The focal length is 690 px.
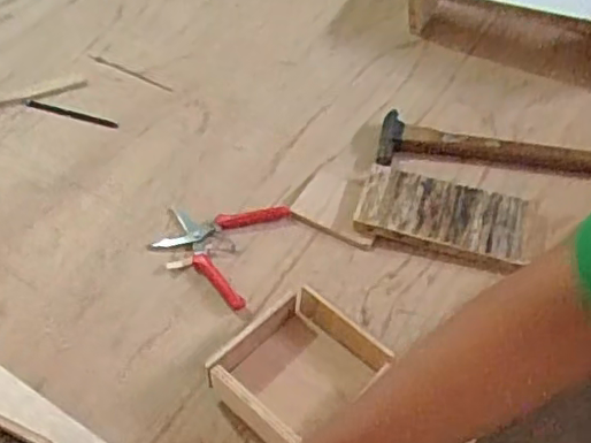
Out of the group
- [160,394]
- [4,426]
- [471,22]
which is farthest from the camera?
[471,22]

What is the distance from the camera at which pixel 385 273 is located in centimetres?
83.6

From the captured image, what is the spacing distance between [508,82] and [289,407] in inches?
23.31

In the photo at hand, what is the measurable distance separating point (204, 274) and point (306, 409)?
0.22 m

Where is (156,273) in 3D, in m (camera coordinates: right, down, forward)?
(-0.173, 0.065, 0.871)

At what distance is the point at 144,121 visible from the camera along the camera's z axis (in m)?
1.07

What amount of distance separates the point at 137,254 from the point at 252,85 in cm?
33.8

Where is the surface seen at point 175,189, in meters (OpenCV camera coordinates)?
(-0.168, -0.045, 0.977)

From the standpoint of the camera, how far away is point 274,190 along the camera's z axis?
96.6 cm

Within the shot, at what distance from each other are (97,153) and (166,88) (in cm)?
15.5

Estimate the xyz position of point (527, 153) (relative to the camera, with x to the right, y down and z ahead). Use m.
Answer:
(0.314, -0.092, 0.917)

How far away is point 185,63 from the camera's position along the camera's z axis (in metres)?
1.11

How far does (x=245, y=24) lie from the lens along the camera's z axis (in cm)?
117.4

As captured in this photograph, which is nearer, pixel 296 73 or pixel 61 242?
pixel 61 242

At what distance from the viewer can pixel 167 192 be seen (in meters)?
0.97

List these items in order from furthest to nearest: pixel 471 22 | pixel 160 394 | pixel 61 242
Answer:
pixel 471 22, pixel 61 242, pixel 160 394

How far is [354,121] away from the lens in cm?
99.5

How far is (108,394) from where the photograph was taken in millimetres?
791

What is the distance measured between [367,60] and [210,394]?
1.926ft

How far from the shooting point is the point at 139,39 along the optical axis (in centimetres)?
116.1

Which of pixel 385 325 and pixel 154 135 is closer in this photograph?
pixel 385 325

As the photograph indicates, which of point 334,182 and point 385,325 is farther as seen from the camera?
point 334,182

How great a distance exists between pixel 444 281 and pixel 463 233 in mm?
69
